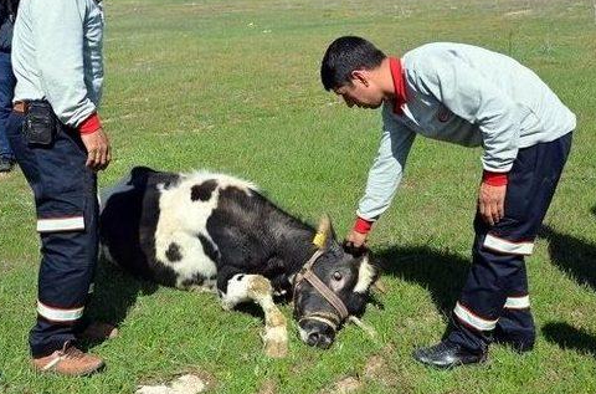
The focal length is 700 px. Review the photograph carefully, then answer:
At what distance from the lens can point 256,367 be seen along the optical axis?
5.02m

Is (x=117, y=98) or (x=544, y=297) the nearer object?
(x=544, y=297)

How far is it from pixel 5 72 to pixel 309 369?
283 inches

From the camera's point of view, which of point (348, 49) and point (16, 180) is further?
point (16, 180)

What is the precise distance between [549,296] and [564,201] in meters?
2.86

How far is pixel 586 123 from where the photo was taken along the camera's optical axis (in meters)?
12.4

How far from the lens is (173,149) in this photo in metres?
11.3

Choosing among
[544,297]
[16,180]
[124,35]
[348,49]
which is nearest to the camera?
[348,49]

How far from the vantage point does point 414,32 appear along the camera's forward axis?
32290 mm

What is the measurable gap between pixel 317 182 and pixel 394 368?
4.63 m

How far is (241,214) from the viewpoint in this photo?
6.27m

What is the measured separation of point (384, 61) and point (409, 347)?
2.16 meters

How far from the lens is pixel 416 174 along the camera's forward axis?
995 cm

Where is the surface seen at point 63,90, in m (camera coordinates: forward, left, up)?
(4.29, 1.47, 0.67)

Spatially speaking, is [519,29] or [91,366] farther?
[519,29]

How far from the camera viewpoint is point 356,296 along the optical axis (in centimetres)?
556

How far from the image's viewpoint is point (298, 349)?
17.5 feet

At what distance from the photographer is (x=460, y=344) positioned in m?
4.98

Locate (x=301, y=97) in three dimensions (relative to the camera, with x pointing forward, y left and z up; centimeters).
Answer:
(1700, -8, 243)

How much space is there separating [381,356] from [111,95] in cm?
1433

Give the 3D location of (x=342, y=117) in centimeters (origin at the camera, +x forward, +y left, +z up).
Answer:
(1391, -88, 159)

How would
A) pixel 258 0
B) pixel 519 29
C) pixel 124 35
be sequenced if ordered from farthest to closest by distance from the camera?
pixel 258 0, pixel 124 35, pixel 519 29

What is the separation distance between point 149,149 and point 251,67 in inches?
461
